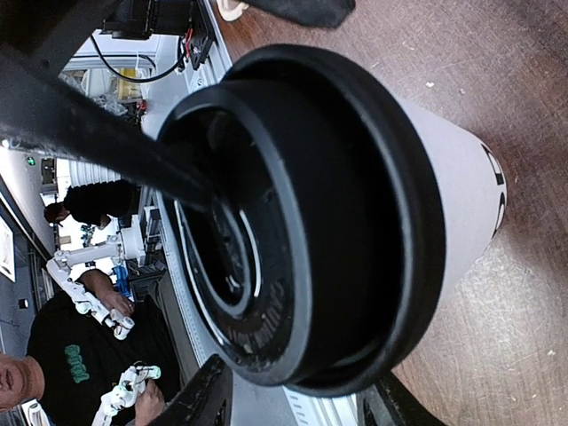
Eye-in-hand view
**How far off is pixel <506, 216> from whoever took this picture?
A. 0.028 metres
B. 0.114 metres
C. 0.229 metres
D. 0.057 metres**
B

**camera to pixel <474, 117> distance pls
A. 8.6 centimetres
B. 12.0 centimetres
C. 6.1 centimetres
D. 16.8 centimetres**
B

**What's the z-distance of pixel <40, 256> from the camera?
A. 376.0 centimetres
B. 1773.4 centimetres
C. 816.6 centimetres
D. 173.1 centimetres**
A

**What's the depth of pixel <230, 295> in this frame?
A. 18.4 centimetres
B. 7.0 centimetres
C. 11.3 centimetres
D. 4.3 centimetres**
B

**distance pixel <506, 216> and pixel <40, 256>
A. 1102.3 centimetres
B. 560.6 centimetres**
B

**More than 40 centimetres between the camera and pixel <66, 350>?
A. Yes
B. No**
A

